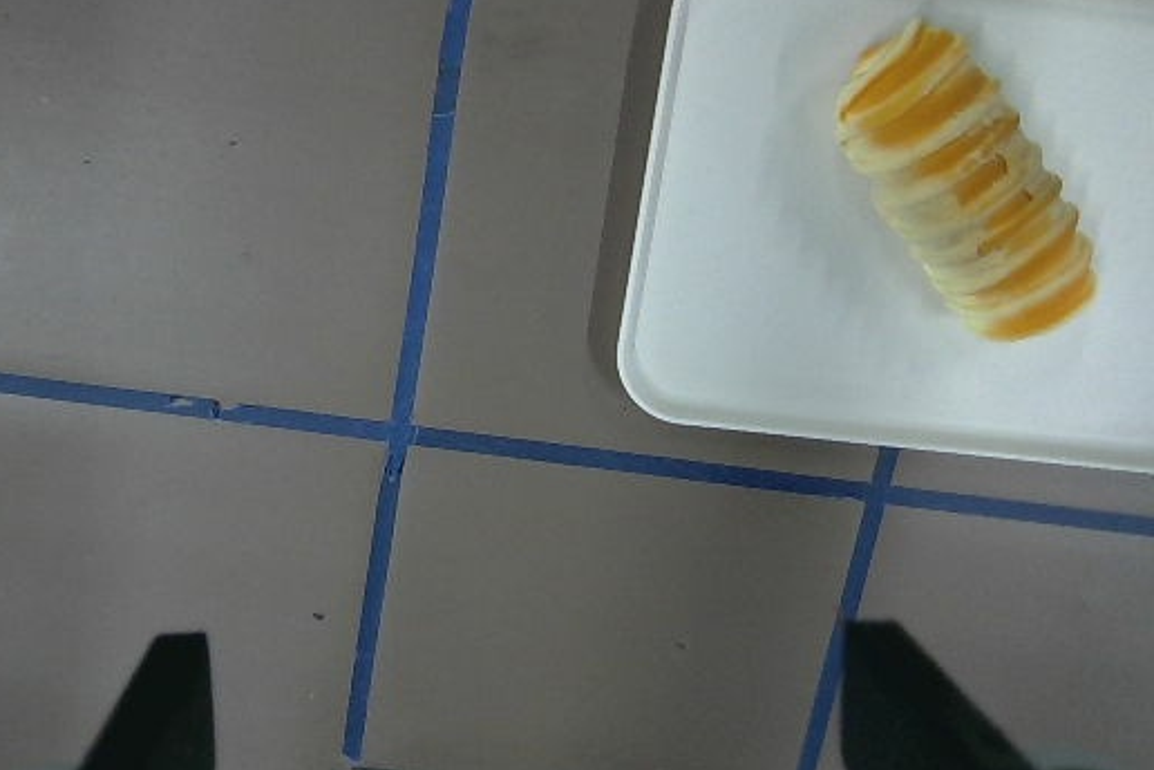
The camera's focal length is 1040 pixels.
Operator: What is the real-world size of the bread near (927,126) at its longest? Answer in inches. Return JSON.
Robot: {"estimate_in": 5.8}
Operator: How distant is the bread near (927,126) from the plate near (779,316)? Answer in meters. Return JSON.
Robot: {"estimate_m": 0.108}
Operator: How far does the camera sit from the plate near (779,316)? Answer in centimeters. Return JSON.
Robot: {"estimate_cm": 48.7}
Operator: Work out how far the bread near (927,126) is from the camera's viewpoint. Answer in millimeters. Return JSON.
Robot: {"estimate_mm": 429}
